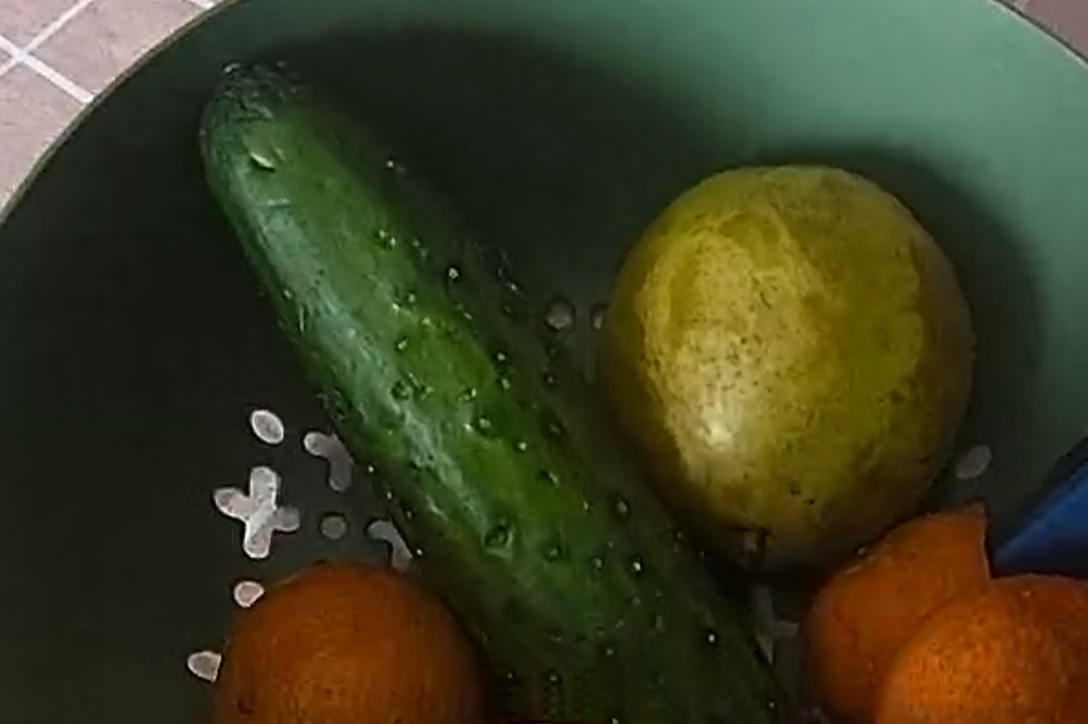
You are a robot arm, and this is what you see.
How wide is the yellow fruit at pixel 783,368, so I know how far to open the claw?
A grasp on the yellow fruit at pixel 783,368 requires a jaw opening of about 60 millimeters.
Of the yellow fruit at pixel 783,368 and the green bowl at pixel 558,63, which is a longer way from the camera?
Of the yellow fruit at pixel 783,368 and the green bowl at pixel 558,63, the camera is farther from the green bowl.
